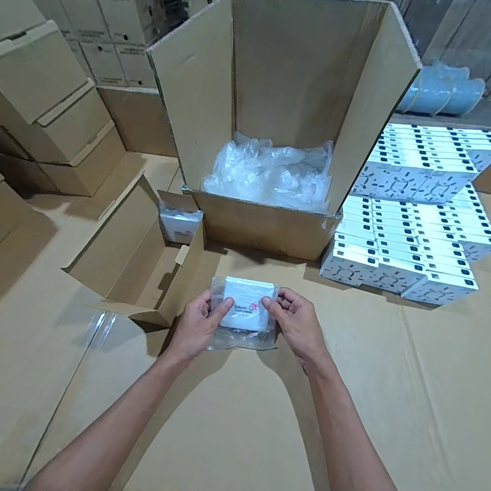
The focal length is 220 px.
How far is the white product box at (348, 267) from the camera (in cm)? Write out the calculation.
Edge pixels: (323, 259), (373, 272)
Physical size: about 10.9 cm
Size in pixels = sqrt((373 - 323)^2 + (272 - 259)^2) = 52 px
Depth = focal length * physical size / size in pixels = 220 * 10.9 / 52 = 46.1 cm
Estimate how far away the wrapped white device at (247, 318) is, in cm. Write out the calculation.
Edge pixels: (243, 278), (243, 348)
Physical size: about 12.6 cm
Size in pixels = 348 - 278 = 70 px
Depth = focal length * physical size / size in pixels = 220 * 12.6 / 70 = 39.6 cm
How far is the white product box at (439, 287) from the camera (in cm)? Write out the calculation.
Edge pixels: (400, 296), (477, 286)
Physical size: about 15.4 cm
Size in pixels = sqrt((477 - 400)^2 + (296 - 286)^2) = 78 px
Depth = focal length * physical size / size in pixels = 220 * 15.4 / 78 = 43.4 cm
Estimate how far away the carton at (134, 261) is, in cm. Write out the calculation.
Edge pixels: (201, 222), (125, 316)
Physical size: about 22.8 cm
Size in pixels = sqrt((201 - 125)^2 + (316 - 222)^2) = 121 px
Depth = focal length * physical size / size in pixels = 220 * 22.8 / 121 = 41.5 cm
